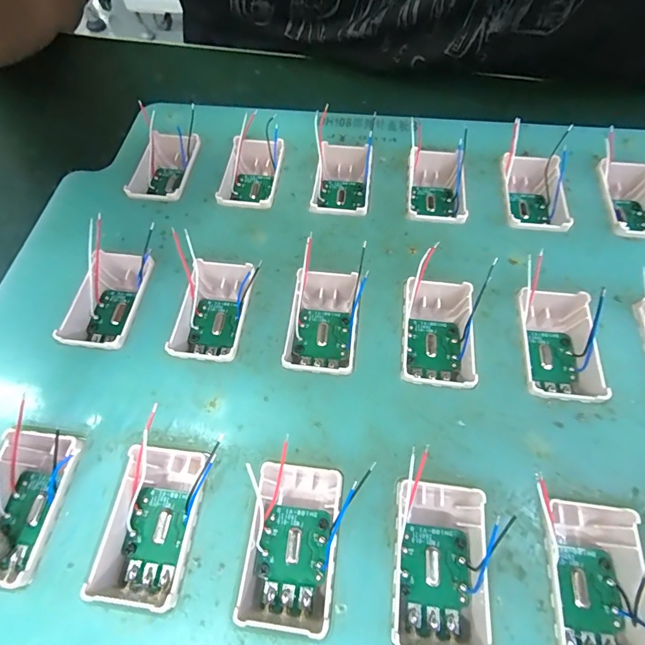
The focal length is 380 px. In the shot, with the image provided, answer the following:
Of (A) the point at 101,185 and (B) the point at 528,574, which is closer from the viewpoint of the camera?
(B) the point at 528,574

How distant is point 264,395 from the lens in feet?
0.32

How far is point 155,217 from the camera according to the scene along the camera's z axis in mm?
127

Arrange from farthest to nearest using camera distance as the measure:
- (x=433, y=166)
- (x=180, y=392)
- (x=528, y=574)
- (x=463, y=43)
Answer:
1. (x=463, y=43)
2. (x=433, y=166)
3. (x=180, y=392)
4. (x=528, y=574)

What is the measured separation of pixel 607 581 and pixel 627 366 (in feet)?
0.17

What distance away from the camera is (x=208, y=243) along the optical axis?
123mm

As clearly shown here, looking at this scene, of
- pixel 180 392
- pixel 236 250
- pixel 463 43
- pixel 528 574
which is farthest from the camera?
pixel 463 43

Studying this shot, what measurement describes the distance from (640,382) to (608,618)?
0.05 m

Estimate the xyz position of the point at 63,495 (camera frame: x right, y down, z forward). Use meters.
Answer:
(-0.061, 0.040, 0.089)

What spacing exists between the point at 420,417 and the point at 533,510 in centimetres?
3.1

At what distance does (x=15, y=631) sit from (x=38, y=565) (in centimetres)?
1.1

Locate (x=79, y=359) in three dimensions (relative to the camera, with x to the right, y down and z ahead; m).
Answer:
(-0.068, 0.010, 0.106)

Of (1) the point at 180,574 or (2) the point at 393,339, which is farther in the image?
(2) the point at 393,339

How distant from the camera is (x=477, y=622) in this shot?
79mm

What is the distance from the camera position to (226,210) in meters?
0.13

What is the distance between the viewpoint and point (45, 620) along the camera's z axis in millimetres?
77

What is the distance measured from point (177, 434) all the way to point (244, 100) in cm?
18.5

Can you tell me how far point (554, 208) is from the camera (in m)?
0.13

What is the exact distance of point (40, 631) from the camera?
0.251 ft

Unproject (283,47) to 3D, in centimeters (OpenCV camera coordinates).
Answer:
(-2.2, -15.8, 22.0)

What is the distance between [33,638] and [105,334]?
0.237ft

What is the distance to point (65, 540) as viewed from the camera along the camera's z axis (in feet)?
0.28

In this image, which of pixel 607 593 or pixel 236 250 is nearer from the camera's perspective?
pixel 607 593
